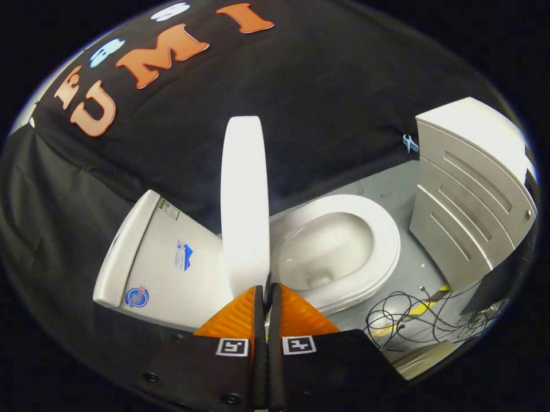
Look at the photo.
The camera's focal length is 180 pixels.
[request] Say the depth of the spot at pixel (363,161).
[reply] Depth: 114.9 centimeters.
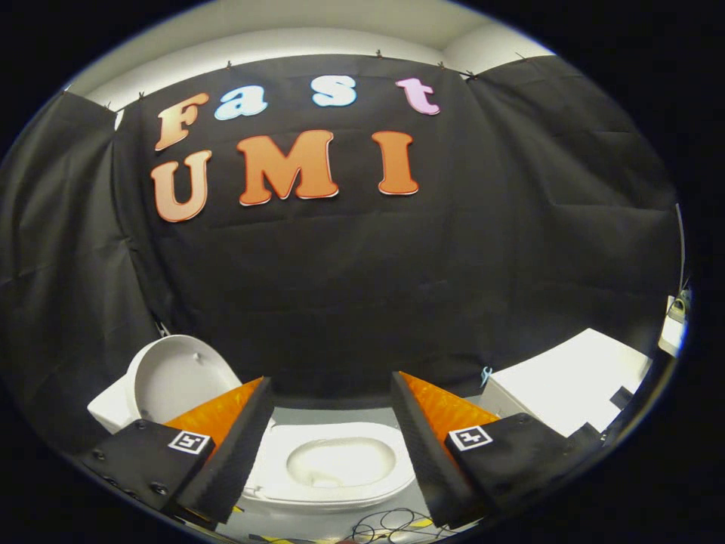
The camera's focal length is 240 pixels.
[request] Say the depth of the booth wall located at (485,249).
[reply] Depth: 103.2 centimeters.
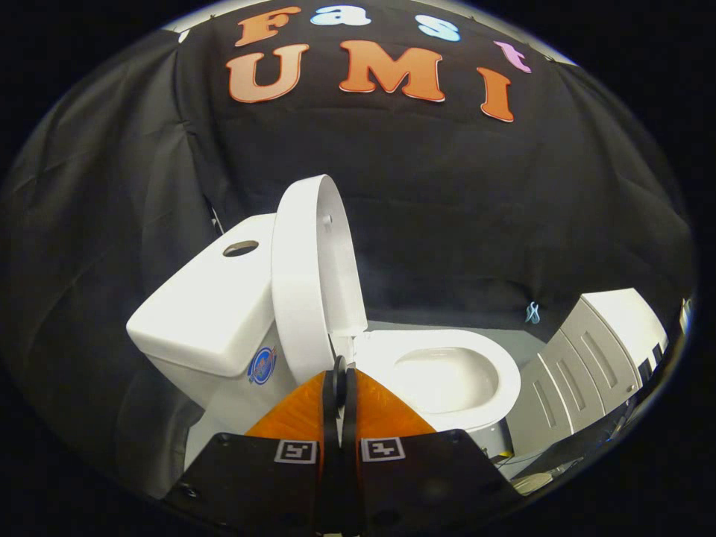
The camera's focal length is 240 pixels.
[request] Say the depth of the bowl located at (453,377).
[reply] Depth: 60.4 centimeters.
